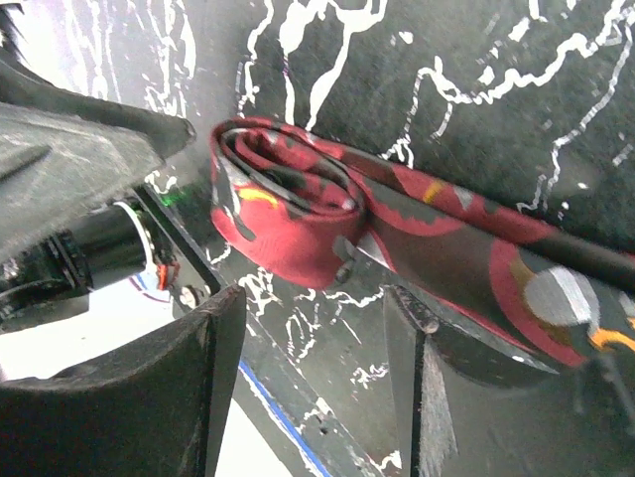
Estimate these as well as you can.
Are the camera and the surface at (469, 136) separated by more than 100 millimeters? Yes or no?
Answer:
Yes
Range to the surface at (15, 119)? I need it in millimeters. No need to be exact.
Answer:
About 142 millimeters
What depth does the camera see the surface at (2, 279) at? I need it in millimeters. No need to be exact.
Answer:
About 278 millimeters
How far off is the surface at (410, 212) from whoever took this picture? I need it in millimeters. No need to be exact.
Answer:
About 157 millimeters
I'd like to know which is nearer the camera: the surface at (103, 242) or the surface at (436, 435).
Answer:
The surface at (436, 435)
Less than 200 millimeters from the camera: is that where the surface at (438, 233) is? Yes or no?
Answer:
Yes
